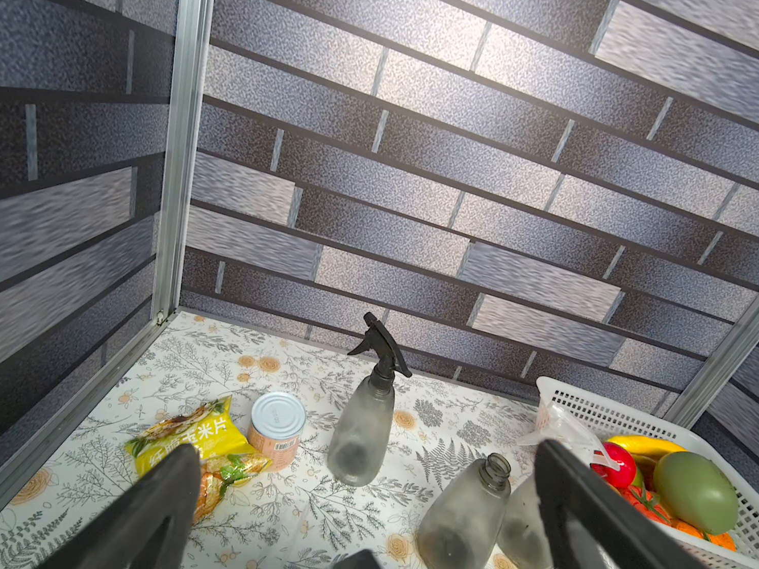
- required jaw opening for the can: 64 mm
